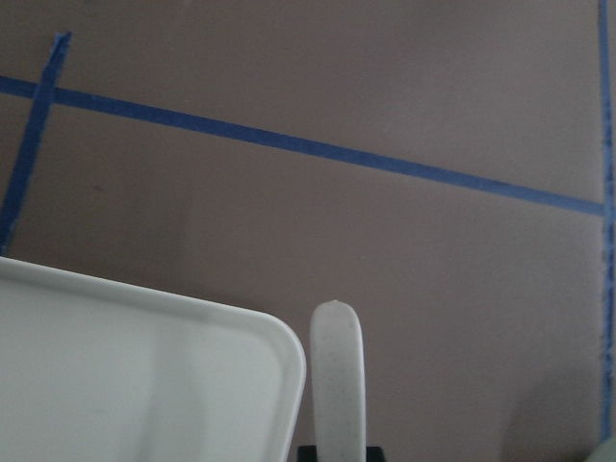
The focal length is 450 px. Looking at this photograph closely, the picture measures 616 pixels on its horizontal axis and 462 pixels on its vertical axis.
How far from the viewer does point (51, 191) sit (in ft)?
0.83

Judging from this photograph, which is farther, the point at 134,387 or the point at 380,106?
the point at 380,106

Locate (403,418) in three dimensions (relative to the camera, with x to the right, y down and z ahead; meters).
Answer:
(0.061, 0.118, 0.287)

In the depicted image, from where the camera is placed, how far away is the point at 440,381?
297 mm

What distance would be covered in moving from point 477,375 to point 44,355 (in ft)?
0.87

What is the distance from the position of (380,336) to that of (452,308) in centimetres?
5.7

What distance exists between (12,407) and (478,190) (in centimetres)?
31.9

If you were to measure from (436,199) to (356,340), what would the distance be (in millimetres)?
206

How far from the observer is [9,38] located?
25.4 cm

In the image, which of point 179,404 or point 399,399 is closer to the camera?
point 179,404

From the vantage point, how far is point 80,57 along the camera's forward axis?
0.27 m

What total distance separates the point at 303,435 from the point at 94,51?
0.26m

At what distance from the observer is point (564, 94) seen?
1.205ft

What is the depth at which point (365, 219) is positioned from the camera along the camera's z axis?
1.006 feet

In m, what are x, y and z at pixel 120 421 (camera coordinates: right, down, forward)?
(-0.099, 0.099, 0.236)

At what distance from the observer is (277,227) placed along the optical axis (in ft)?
0.94

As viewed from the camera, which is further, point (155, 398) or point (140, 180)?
point (140, 180)

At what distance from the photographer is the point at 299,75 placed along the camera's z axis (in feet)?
1.01

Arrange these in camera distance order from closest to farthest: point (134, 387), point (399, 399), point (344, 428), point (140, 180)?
1. point (344, 428)
2. point (134, 387)
3. point (140, 180)
4. point (399, 399)

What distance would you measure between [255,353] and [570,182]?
0.913 feet

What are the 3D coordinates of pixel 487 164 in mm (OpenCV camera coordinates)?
(135, -52, 337)

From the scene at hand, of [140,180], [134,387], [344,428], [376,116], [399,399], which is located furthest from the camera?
[376,116]

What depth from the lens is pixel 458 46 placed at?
0.35m
